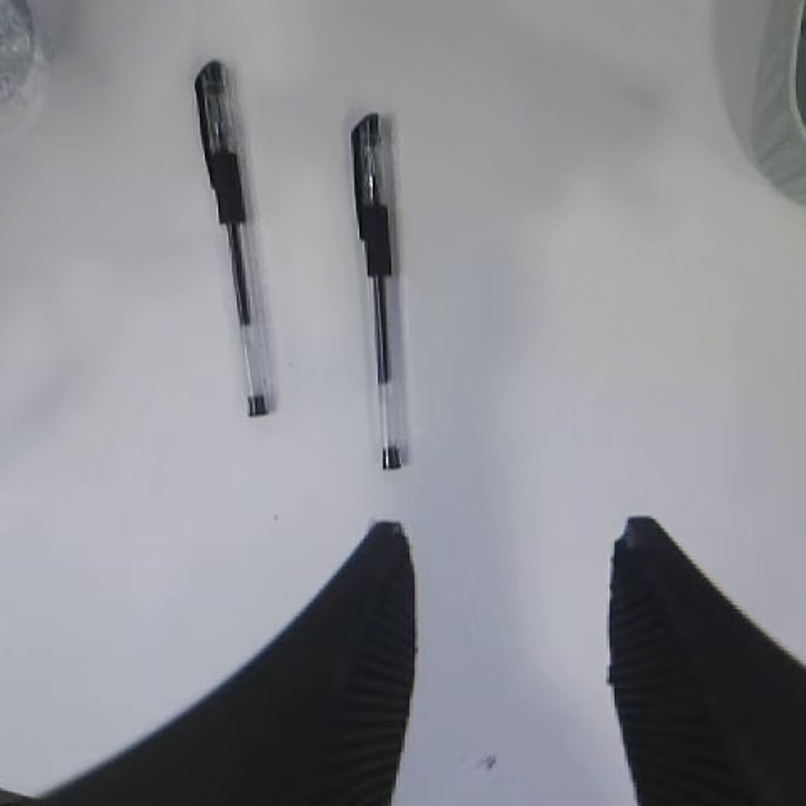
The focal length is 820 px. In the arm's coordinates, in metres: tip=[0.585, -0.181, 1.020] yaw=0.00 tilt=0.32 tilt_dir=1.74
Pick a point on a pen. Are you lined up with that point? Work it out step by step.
Pen: pixel (214, 93)
Where the gripper would land: (525, 369)
Offset right in the image ~ -0.130 m
Offset up in the image ~ 0.114 m
Image right, in the arm's axes = (cos(yaw), sin(yaw)) = (cos(0.00), sin(0.00)) = (1.000, 0.000)
Image up, in the arm's axes = (-sin(yaw), cos(yaw)) = (0.000, 1.000)
Move = offset right * image right + offset up * image up = -0.130 * (1.000, 0.000) + 0.114 * (0.000, 1.000) = (-0.130, 0.114) m
Goal = tip + move = (0.585, -0.181) + (-0.130, 0.114) = (0.455, -0.067) m
Distance to move = sqrt((-0.130)**2 + 0.114**2) = 0.173 m
Lined up (within 0.02 m)? 0.173 >= 0.02, so no
